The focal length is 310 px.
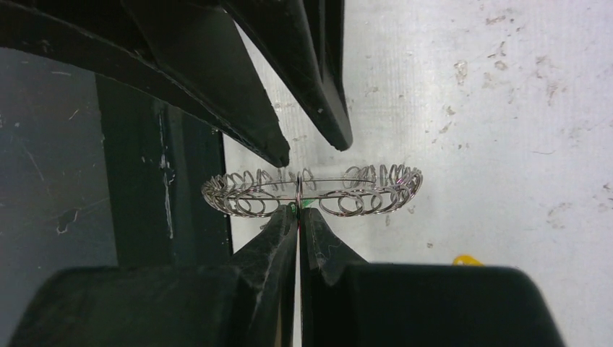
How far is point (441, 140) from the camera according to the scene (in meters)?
0.282

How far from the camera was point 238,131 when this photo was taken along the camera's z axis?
0.122 metres

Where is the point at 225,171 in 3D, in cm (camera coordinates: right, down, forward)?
(-8.0, -0.1, 31.9)

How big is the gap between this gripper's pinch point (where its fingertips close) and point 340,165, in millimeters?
156

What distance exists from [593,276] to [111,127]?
1.586ft

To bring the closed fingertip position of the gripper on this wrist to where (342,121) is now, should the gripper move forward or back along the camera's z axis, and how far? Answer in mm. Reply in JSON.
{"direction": "back", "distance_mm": 26}

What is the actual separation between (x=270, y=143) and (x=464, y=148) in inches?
8.34

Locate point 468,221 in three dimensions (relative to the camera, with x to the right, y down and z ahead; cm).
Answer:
(15.0, 4.4, 28.4)

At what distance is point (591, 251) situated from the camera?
0.886 feet

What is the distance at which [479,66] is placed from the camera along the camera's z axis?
271mm

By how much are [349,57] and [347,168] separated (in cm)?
10.3

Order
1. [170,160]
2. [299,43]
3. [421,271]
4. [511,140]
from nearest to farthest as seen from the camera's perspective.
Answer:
[421,271]
[299,43]
[511,140]
[170,160]

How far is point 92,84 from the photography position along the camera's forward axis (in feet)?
1.090

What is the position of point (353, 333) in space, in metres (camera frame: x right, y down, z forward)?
(0.006, 0.020, 0.039)

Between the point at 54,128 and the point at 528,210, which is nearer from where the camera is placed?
the point at 528,210

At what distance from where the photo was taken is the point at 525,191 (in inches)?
10.79

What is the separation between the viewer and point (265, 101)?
143mm

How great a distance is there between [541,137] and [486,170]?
5.1cm

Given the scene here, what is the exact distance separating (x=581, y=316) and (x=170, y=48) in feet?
1.238

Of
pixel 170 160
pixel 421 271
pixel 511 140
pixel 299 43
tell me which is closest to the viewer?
pixel 421 271

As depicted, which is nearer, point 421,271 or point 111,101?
point 421,271

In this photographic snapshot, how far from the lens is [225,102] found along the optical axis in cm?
11.5

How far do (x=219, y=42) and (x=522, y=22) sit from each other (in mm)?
271

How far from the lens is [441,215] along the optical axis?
288 millimetres

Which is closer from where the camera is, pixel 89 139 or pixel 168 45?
pixel 168 45

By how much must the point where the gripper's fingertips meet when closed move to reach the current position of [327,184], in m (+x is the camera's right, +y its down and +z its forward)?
(0.025, -0.007, 0.152)

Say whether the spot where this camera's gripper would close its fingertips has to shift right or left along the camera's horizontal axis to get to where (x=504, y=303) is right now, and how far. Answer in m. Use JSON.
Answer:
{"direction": "right", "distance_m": 0.023}
